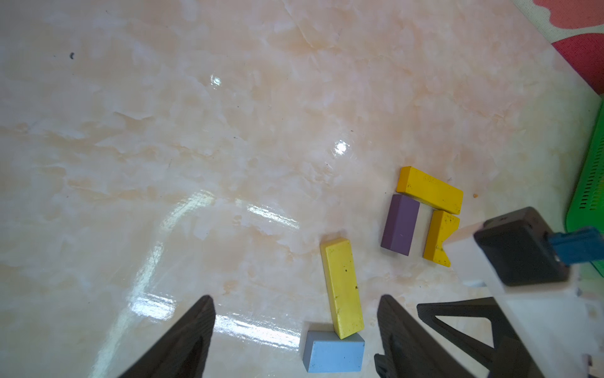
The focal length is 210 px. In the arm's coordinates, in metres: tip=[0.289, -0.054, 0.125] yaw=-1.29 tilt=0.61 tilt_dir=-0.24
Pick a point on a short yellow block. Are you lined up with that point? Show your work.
Short yellow block: at (445, 222)
Spot straight below the gripper: (260, 248)
Gap right in the picture ≈ 0.224 m
Gap up in the picture ≈ 0.016 m
Picture right, in the arm's axes = (cos(yaw), sin(yaw)) = (cos(-1.29), sin(-1.29)) = (0.277, -0.961)
Picture up, in the arm's axes = (-sin(yaw), cos(yaw)) = (0.961, 0.277)
Move = gap right × picture right + gap up × picture up = 0.224 × (0.277, -0.961) + 0.016 × (0.961, 0.277) = (0.077, -0.211) m
Goal = tip + move = (0.289, -0.054) + (0.077, -0.211) = (0.366, -0.265) m
Length of the move = √(0.077² + (-0.211)²) = 0.225 m
Lined up (within 0.02 m)? 0.225 ≥ 0.02, so no
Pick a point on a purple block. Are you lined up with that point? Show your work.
Purple block: at (403, 210)
Spot straight below the gripper: (260, 248)
Gap right in the picture ≈ 0.159 m
Gap up in the picture ≈ 0.031 m
Picture right, in the arm's axes = (cos(yaw), sin(yaw)) = (cos(-1.29), sin(-1.29)) = (0.277, -0.961)
Picture up, in the arm's axes = (-sin(yaw), cos(yaw)) = (0.961, 0.277)
Move = gap right × picture right + gap up × picture up = 0.159 × (0.277, -0.961) + 0.031 × (0.961, 0.277) = (0.074, -0.144) m
Goal = tip + move = (0.289, -0.054) + (0.074, -0.144) = (0.363, -0.198) m
Length of the move = √(0.074² + (-0.144)²) = 0.162 m
Lined up (within 0.02 m)? 0.162 ≥ 0.02, so no
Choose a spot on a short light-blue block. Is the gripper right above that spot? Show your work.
Short light-blue block: at (332, 355)
Spot straight below the gripper: (260, 248)
Gap right in the picture ≈ 0.069 m
Gap up in the picture ≈ -0.099 m
Picture right, in the arm's axes = (cos(yaw), sin(yaw)) = (cos(-1.29), sin(-1.29)) = (0.277, -0.961)
Picture up, in the arm's axes = (-sin(yaw), cos(yaw)) = (0.961, 0.277)
Move = gap right × picture right + gap up × picture up = 0.069 × (0.277, -0.961) + (-0.099) × (0.961, 0.277) = (-0.076, -0.094) m
Goal = tip + move = (0.289, -0.054) + (-0.076, -0.094) = (0.213, -0.148) m
Length of the move = √((-0.076)² + (-0.094)²) = 0.121 m
Lined up (within 0.02 m)? 0.121 ≥ 0.02, so no
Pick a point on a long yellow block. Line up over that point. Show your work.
Long yellow block: at (336, 251)
Spot straight below the gripper: (260, 248)
Gap right in the picture ≈ 0.075 m
Gap up in the picture ≈ -0.005 m
Picture right, in the arm's axes = (cos(yaw), sin(yaw)) = (cos(-1.29), sin(-1.29)) = (0.277, -0.961)
Picture up, in the arm's axes = (-sin(yaw), cos(yaw)) = (0.961, 0.277)
Move = gap right × picture right + gap up × picture up = 0.075 × (0.277, -0.961) + (-0.005) × (0.961, 0.277) = (0.016, -0.073) m
Goal = tip + move = (0.289, -0.054) + (0.016, -0.073) = (0.305, -0.127) m
Length of the move = √(0.016² + (-0.073)²) = 0.075 m
Lined up before moving (within 0.02 m)? 0.075 ≥ 0.02, so no
